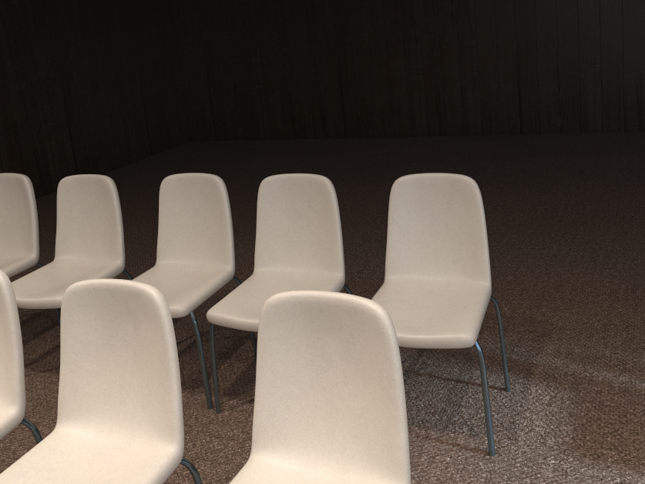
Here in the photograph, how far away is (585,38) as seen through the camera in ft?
22.4

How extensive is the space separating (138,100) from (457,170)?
4258mm

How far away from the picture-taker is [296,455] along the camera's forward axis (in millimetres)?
1813

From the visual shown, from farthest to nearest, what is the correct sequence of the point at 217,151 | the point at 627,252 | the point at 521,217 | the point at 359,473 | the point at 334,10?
the point at 217,151 → the point at 334,10 → the point at 521,217 → the point at 627,252 → the point at 359,473

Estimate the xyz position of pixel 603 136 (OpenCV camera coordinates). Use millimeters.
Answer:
(2929, -1093, 6929)

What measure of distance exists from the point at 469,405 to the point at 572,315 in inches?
36.4

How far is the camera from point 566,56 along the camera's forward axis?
22.9 feet

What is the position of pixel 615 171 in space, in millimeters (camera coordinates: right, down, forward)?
(2482, -595, 5662)

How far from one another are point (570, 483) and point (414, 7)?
6177 mm

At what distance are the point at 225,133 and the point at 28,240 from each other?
5590 millimetres

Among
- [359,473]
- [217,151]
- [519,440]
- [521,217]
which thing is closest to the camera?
[359,473]

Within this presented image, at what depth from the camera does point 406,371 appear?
3070mm

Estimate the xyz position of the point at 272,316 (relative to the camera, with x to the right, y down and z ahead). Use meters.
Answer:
(-0.13, 0.19, 1.76)

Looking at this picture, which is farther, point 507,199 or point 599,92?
point 599,92

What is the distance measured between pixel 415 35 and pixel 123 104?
3601mm

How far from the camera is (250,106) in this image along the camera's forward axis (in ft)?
28.7

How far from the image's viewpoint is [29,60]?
6.78 meters

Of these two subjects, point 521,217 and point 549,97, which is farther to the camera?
point 549,97

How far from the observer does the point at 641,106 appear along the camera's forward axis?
22.5 ft

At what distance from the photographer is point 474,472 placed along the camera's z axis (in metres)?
2.41

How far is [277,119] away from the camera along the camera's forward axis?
867 centimetres

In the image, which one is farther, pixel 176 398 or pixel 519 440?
pixel 519 440

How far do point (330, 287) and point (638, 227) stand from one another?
256cm
